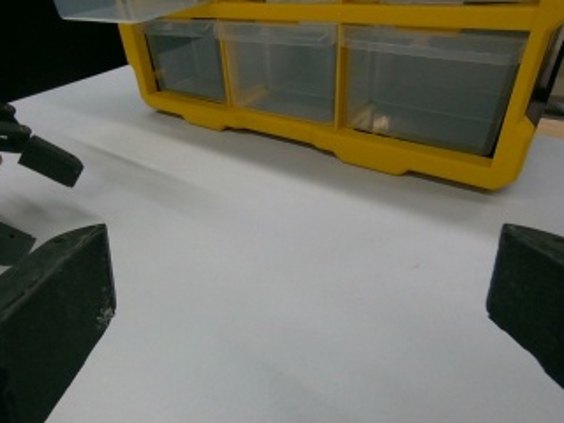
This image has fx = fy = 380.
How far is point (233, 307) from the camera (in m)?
0.205
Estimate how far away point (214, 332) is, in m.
0.193
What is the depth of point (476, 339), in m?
0.175
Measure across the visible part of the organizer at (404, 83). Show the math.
Actual size ≈ 39.0 cm
Edges: (141, 95), (547, 95)
Size in the image = 547 − 141 = 406 px
